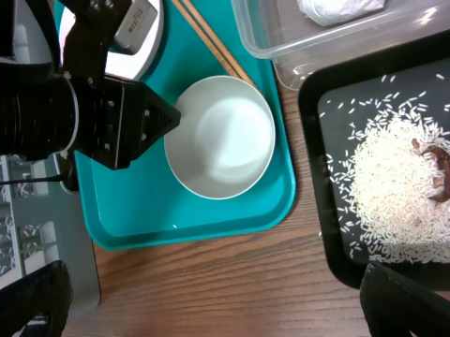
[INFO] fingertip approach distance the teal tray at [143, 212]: 27 cm
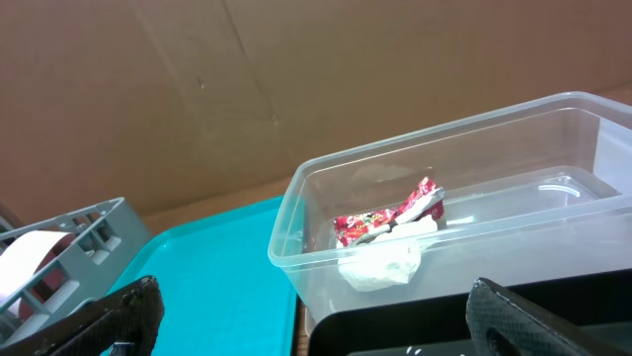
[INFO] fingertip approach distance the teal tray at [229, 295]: 22 cm
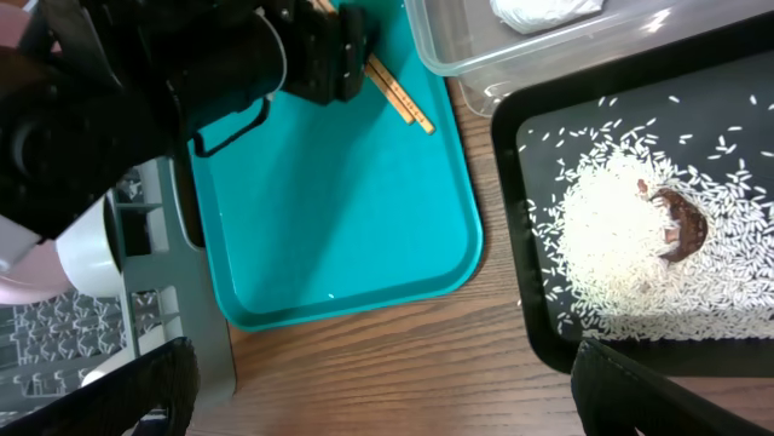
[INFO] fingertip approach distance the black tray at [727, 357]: 11 cm
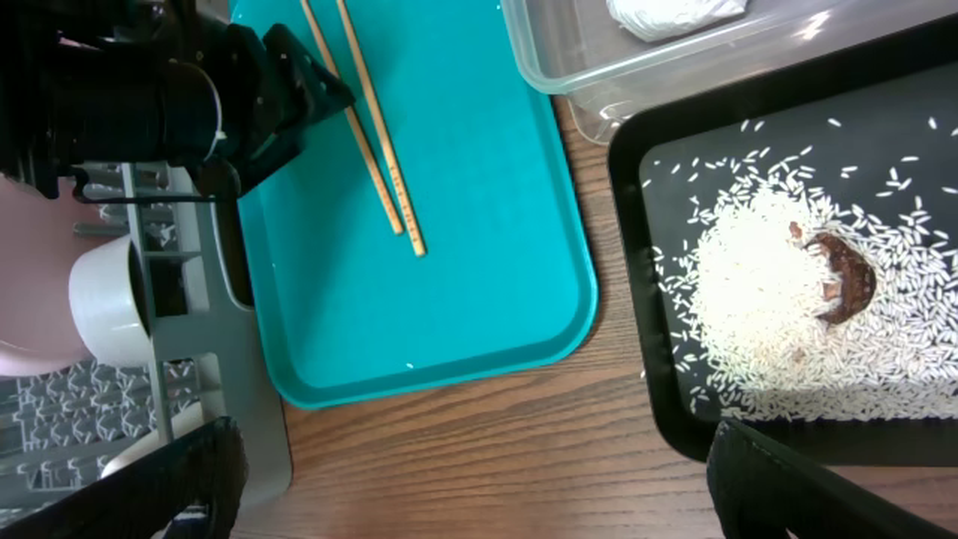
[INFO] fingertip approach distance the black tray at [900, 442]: 11 cm
